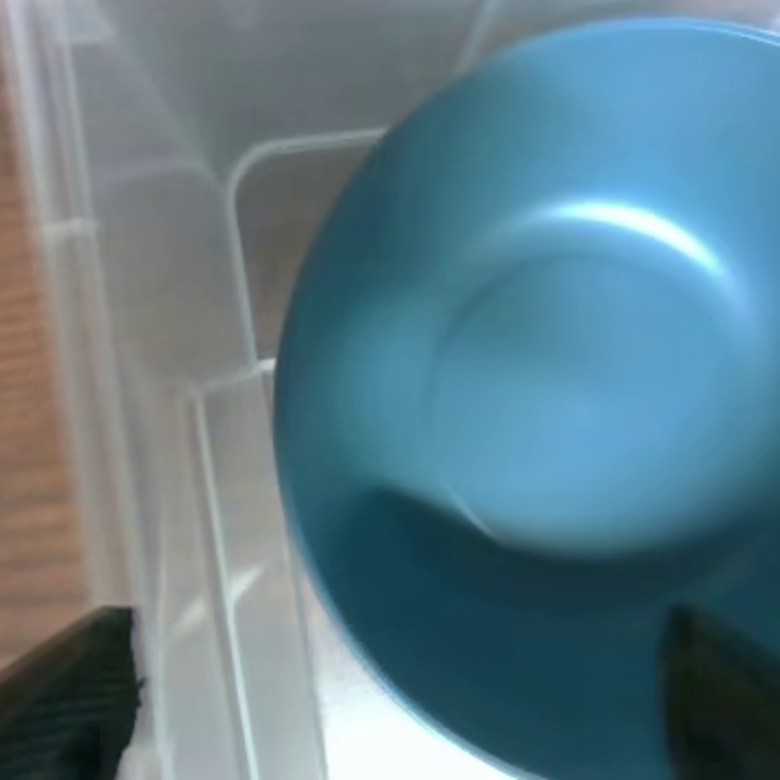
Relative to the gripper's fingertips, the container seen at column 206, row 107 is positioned 5.8 cm left, 5.4 cm up and 18.4 cm forward.
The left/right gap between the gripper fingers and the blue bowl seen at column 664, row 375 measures 8.6 cm right.
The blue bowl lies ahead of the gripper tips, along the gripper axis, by 12.2 cm.
